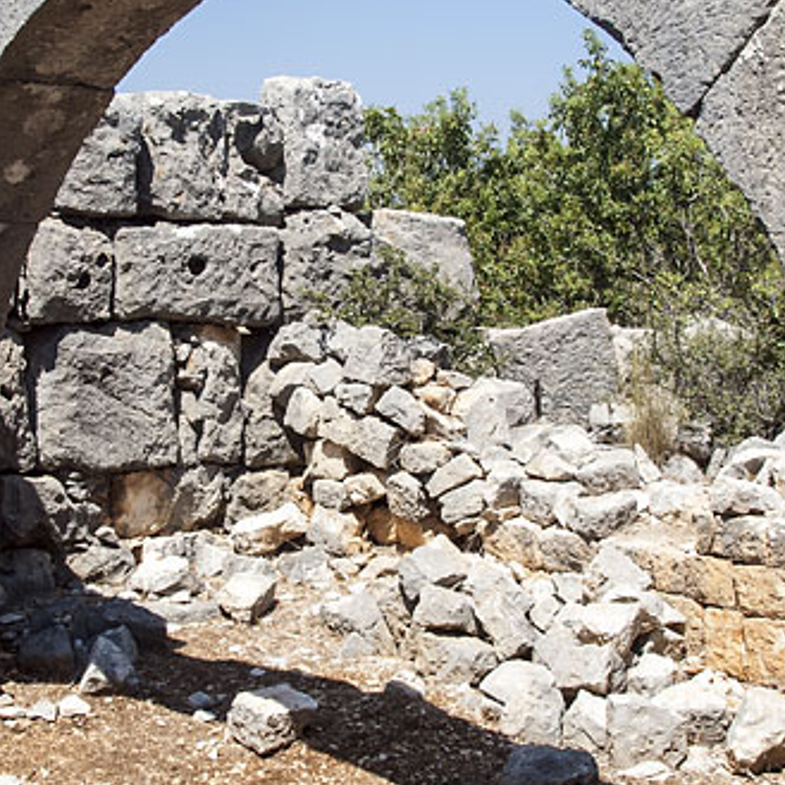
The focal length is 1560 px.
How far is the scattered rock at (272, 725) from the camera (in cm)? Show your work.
Opposite edges: (226, 714), (317, 714)
Physical size ≈ 34.3 cm
Apparent size = 317 - 226 = 91 px
Distance from the camera = focal length · physical size / apparent size = 1560 · 34.3 / 91 = 588.0 cm
